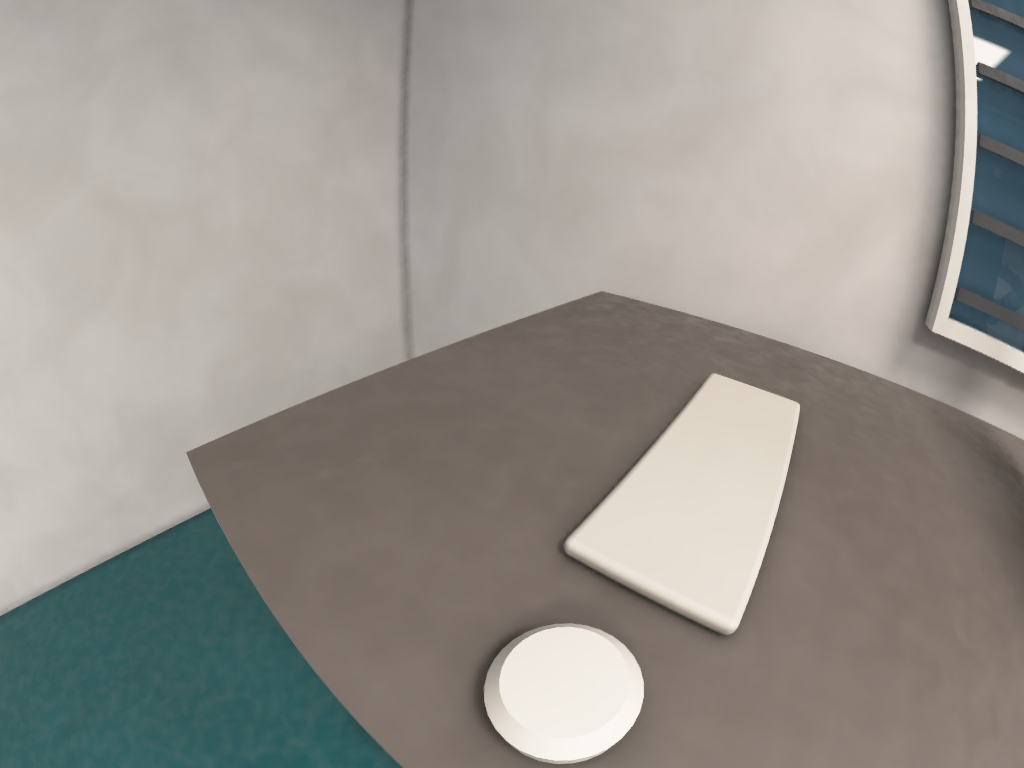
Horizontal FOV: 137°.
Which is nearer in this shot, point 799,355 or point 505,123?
point 799,355

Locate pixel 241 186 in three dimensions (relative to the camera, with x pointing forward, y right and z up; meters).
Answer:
(1.065, -0.860, 0.628)

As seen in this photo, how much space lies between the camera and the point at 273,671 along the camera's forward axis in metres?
0.804

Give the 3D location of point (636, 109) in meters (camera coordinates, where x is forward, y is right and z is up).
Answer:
(0.908, 0.320, 0.706)

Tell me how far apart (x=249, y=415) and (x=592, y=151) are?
143.1cm

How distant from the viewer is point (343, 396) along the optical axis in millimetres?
529

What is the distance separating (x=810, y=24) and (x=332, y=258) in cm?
164.1

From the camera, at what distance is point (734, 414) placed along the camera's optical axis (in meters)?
0.485

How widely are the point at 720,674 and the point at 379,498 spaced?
0.313 metres

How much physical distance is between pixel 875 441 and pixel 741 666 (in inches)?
17.91

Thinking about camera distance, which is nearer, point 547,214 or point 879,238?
point 879,238

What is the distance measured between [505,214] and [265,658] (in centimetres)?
149.2

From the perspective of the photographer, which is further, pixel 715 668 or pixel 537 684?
pixel 715 668

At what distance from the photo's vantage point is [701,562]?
0.284 m

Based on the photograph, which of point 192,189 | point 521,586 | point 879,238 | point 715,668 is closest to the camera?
point 715,668

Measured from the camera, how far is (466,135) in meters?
1.275

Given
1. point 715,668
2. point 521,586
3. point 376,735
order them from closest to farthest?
point 376,735 → point 715,668 → point 521,586

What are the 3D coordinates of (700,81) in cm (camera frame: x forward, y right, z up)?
(77.6, 45.3, 72.8)

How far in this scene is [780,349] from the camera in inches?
29.93

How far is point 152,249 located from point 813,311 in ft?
5.867

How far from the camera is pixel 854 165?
630 millimetres

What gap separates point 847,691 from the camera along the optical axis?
176 mm

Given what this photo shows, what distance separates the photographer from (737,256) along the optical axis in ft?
2.939
